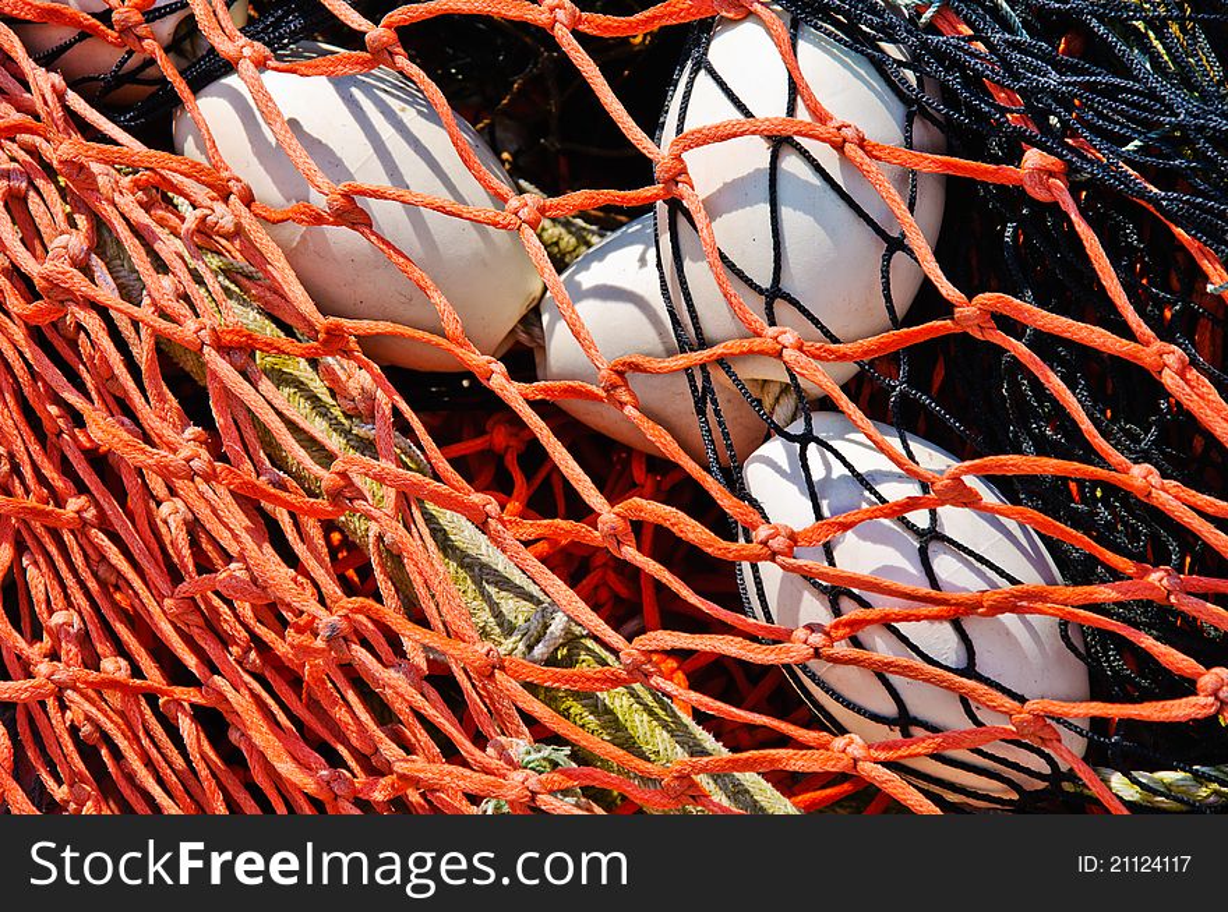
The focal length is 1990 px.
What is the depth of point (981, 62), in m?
0.733
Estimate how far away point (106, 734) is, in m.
0.799
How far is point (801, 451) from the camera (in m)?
0.748
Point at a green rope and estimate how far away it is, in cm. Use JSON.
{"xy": [468, 566], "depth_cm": 77.5}
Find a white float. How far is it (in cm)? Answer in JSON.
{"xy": [900, 562], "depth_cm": 74.0}
